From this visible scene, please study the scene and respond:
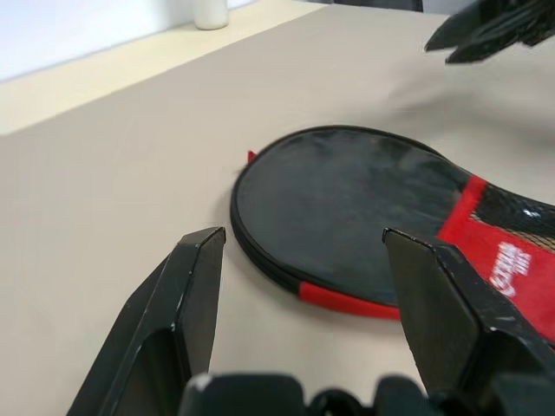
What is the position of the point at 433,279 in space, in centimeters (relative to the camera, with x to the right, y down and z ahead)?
(3.4, 1.5, 7.4)

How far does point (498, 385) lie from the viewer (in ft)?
0.183

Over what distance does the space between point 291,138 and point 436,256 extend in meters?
0.222

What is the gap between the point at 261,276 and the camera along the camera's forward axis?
19.3 centimetres

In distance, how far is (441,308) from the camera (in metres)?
0.070

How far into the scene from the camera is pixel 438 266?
7.3cm

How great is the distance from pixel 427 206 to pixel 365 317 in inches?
3.87

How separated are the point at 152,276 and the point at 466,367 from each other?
0.209ft

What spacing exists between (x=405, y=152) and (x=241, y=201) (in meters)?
0.132

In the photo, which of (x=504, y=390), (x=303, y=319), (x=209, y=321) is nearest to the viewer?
(x=504, y=390)

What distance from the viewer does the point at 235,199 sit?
9.21 inches

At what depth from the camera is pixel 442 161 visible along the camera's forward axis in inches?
9.98

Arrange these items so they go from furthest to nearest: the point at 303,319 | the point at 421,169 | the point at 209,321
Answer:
the point at 421,169 > the point at 303,319 > the point at 209,321

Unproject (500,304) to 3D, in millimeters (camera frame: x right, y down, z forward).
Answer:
(42, 18, 63)

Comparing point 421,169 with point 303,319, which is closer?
point 303,319

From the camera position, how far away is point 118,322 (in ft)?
0.203

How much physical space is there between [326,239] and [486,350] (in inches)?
5.59

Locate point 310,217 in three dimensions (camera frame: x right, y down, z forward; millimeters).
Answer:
(21, 5, 218)

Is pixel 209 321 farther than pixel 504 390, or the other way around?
pixel 209 321

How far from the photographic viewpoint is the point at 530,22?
23.6 centimetres

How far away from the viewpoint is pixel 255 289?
0.185m

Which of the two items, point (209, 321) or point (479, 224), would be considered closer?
point (209, 321)

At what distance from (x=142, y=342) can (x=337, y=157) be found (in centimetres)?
22.8
